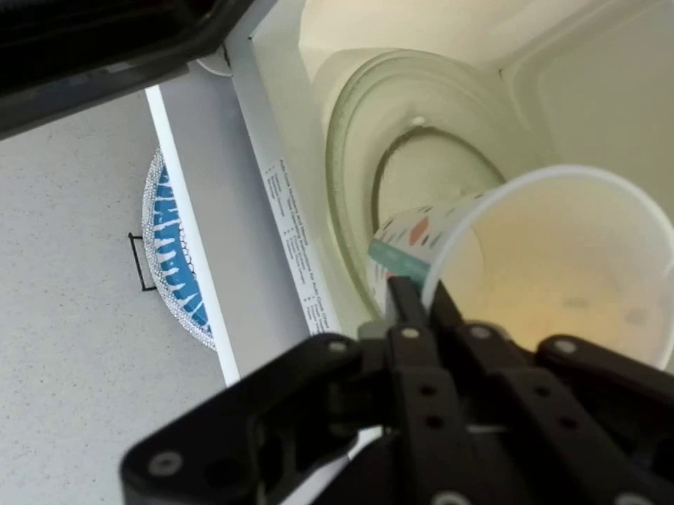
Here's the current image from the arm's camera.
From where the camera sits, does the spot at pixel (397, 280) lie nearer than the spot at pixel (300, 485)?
nope

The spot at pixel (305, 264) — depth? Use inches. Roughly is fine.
12 inches

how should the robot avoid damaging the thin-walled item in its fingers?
use a light grip and keep it steady so the thin wall doesn't get crushed.

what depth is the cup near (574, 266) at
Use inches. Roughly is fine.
8 inches

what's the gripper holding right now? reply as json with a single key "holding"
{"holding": "cup"}

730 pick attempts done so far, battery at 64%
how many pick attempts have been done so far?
730 pick attempts have been done so far.

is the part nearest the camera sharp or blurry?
a bit blurry

